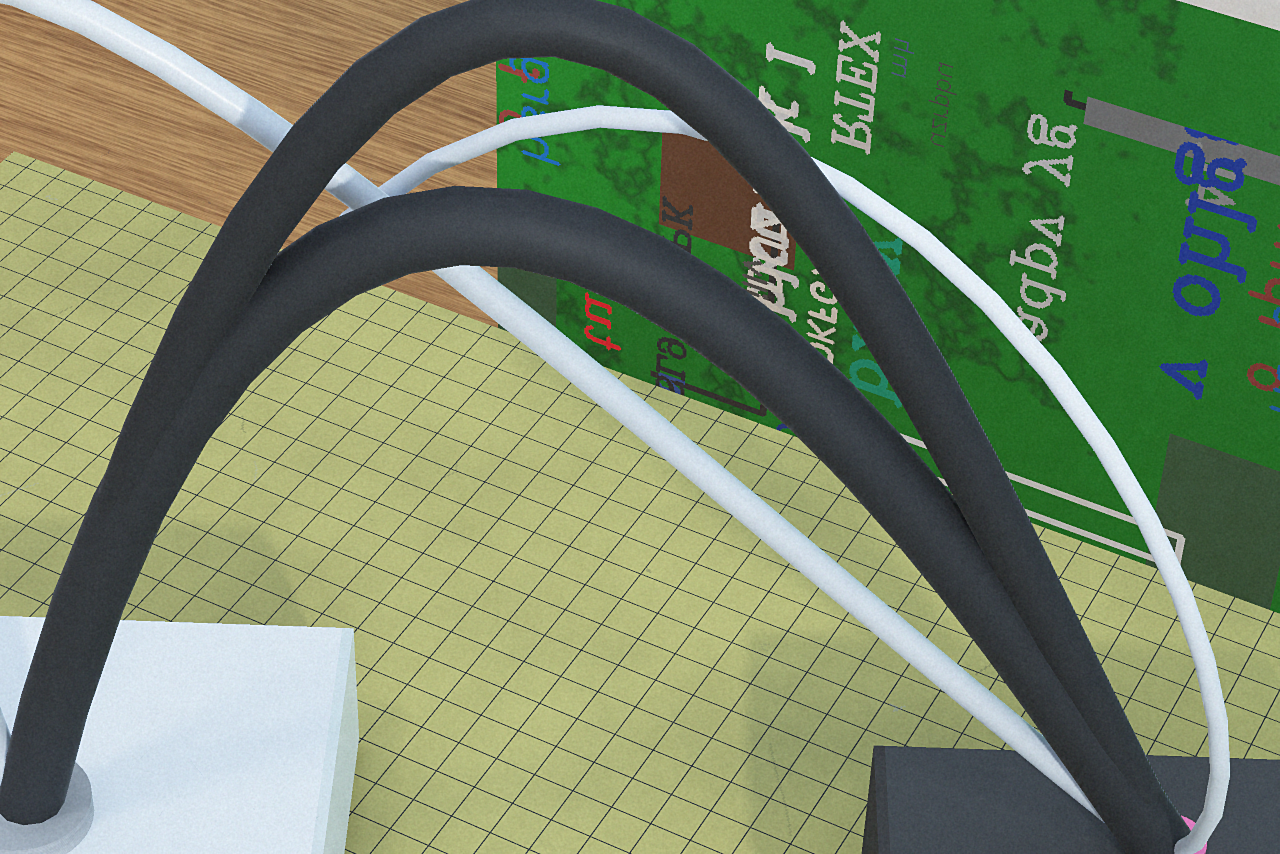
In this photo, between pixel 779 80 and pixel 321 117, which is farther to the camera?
pixel 779 80

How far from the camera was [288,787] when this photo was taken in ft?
1.903

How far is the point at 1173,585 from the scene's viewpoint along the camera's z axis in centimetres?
48.8

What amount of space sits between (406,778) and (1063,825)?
14.0 cm

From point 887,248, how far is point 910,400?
1.811 feet

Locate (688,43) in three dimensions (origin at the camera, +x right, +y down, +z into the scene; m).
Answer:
(0.007, -0.056, 0.441)

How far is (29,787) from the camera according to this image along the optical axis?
0.557m

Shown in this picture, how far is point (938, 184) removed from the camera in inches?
39.54

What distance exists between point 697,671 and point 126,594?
0.557ft

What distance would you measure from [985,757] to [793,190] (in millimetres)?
176

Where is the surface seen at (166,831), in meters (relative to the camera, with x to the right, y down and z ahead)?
(-0.090, 0.076, 0.571)

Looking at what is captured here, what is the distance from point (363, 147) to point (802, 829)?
131.4 centimetres

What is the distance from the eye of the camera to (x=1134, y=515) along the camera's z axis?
0.481 m

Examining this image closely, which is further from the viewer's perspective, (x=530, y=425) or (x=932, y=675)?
(x=530, y=425)

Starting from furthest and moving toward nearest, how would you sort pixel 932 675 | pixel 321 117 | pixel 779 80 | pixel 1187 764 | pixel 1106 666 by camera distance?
pixel 779 80
pixel 1106 666
pixel 1187 764
pixel 932 675
pixel 321 117

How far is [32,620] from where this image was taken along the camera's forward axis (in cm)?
61.2

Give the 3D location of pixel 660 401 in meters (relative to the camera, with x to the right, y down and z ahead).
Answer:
(0.005, -0.006, 0.725)

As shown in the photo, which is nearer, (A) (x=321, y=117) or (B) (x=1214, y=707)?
(A) (x=321, y=117)

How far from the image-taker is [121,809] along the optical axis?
0.575 metres

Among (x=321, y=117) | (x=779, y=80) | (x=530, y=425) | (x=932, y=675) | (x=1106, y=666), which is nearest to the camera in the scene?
(x=321, y=117)

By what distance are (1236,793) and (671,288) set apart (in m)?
0.186

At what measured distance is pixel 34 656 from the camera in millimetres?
540

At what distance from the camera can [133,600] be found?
66.9 cm
